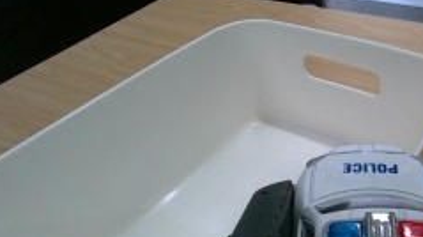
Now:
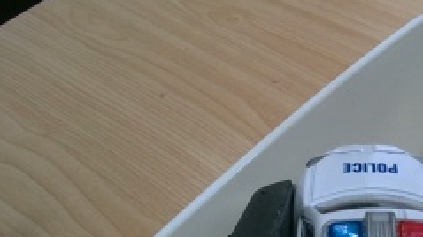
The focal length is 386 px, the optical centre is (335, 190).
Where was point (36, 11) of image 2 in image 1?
[28, 73]
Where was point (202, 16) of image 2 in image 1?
[139, 64]
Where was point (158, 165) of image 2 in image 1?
[102, 142]
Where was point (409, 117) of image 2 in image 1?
[236, 86]
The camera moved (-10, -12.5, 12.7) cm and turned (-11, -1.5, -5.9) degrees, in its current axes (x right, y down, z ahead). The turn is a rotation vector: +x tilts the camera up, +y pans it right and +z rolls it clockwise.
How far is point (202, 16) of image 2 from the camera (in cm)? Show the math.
Match in image 1: (139, 64)
Lens distortion: small
With the camera's turn undone = (139, 64) rotated by (11, 1.5, 5.9) degrees = (153, -44)
Shift in y = -44 - 16 = -60 px
Pixels from centre = -44 - 190 = -234 px
Depth = (focal length * move down - pixels from centre * move ahead) / shift = (386 * (-12.5) - (-234) * 12.7) / (-60) = (-4825 - (-2971.8)) / (-60) = -1853.2 / (-60) = 30.9 cm
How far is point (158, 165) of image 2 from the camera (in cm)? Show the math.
Match in image 1: (102, 142)
Lens distortion: small
With the camera's turn undone = (102, 142) rotated by (11, 1.5, 5.9) degrees = (115, 41)
Shift in y = 41 - 165 = -124 px
Pixels from centre = 41 - 190 = -149 px
Depth = (focal length * move down - pixels from centre * move ahead) / shift = (386 * (-12.5) - (-149) * 12.7) / (-124) = (-4825 - (-1892.3)) / (-124) = -2932.7 / (-124) = 23.7 cm
